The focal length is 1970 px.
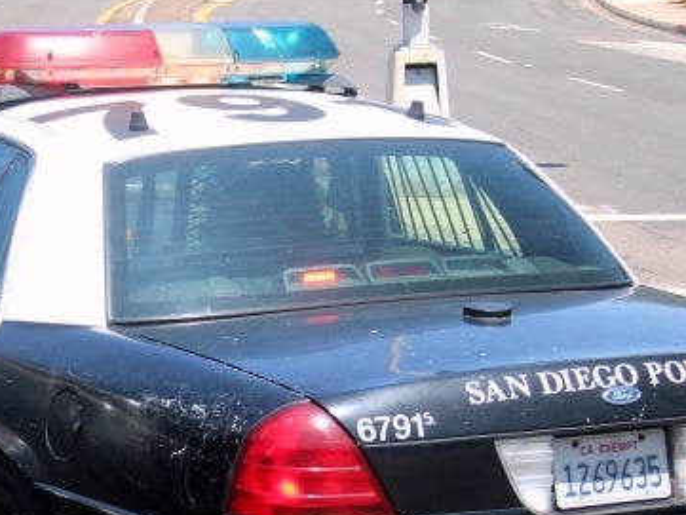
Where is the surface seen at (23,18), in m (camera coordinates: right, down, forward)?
(-5.93, -4.46, 36.34)

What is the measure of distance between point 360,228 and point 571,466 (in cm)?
109

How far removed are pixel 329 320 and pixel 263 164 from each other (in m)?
0.63

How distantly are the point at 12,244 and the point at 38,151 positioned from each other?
311 mm

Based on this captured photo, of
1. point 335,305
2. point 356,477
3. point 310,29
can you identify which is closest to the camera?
point 356,477

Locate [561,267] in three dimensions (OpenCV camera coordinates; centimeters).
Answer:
(60, 3, 546)

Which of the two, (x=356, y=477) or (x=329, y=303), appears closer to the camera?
(x=356, y=477)

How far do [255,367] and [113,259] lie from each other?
26.8 inches

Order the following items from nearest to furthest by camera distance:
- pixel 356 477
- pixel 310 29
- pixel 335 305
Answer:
pixel 356 477 → pixel 335 305 → pixel 310 29

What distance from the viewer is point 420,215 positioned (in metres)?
5.53

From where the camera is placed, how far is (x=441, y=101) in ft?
44.5

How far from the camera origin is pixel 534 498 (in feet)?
14.5

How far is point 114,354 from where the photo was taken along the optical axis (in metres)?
4.65

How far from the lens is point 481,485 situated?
14.3ft

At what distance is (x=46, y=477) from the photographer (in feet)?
15.2

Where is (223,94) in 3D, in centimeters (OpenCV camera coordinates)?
(-36, -50, 598)

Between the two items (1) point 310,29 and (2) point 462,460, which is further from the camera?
(1) point 310,29

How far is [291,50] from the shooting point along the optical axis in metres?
7.46

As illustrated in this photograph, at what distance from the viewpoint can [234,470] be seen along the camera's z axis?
4240 mm

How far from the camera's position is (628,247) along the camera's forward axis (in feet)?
44.3

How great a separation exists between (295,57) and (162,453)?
332 centimetres

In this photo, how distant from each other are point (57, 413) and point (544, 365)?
3.76 ft
